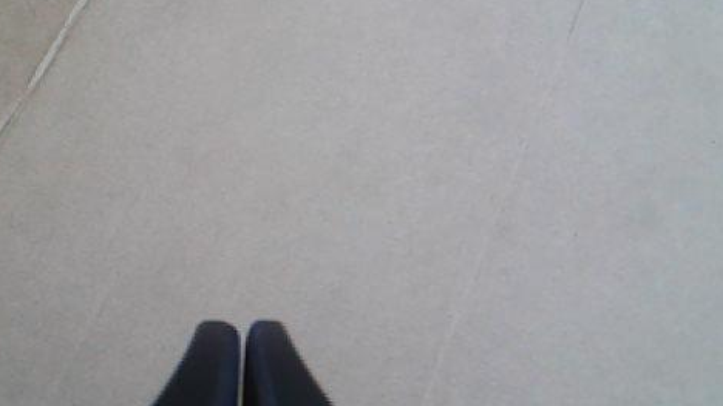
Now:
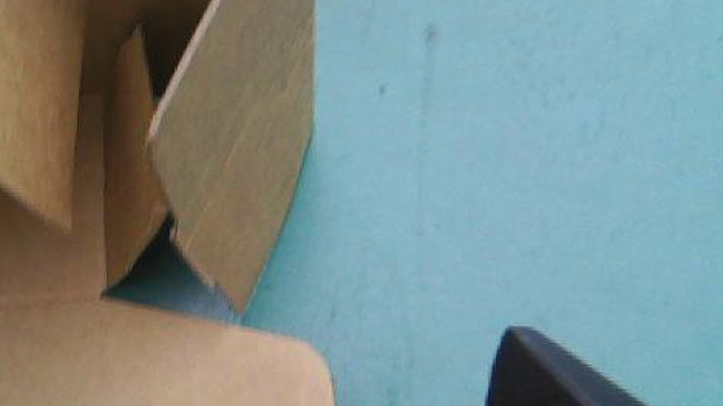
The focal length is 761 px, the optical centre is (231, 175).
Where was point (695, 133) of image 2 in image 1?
out of view
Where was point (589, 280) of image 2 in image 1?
out of view
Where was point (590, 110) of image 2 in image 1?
out of view
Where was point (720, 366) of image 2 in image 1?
out of view
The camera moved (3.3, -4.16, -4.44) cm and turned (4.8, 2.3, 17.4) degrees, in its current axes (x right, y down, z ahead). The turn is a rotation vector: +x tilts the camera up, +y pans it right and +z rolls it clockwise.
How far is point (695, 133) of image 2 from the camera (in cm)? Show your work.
Same point in image 1: out of view, so can't triangulate
Depth by eye: about 34.6 cm
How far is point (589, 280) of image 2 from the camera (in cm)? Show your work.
Same point in image 1: out of view, so can't triangulate
Depth by eye: about 32.9 cm
